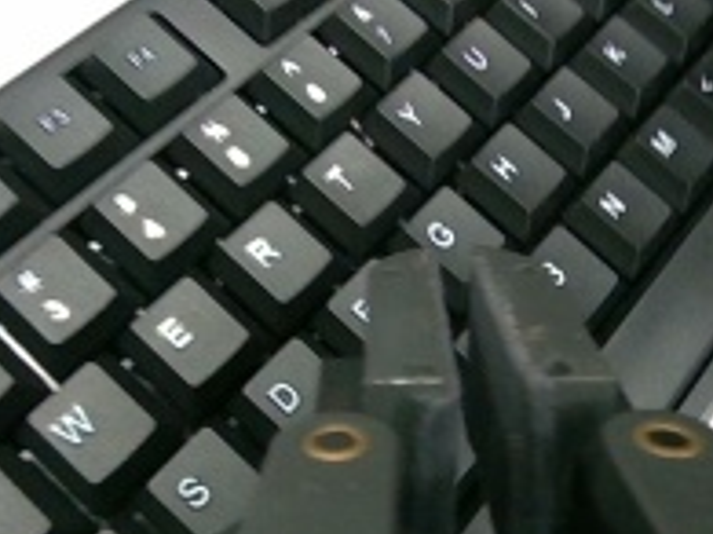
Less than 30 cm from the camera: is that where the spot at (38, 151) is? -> yes
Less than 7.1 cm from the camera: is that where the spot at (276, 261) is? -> no
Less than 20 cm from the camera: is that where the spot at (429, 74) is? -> yes
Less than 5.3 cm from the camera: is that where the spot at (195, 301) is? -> no
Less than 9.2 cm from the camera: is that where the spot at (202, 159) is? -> no
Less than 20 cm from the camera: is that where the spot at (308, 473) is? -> yes
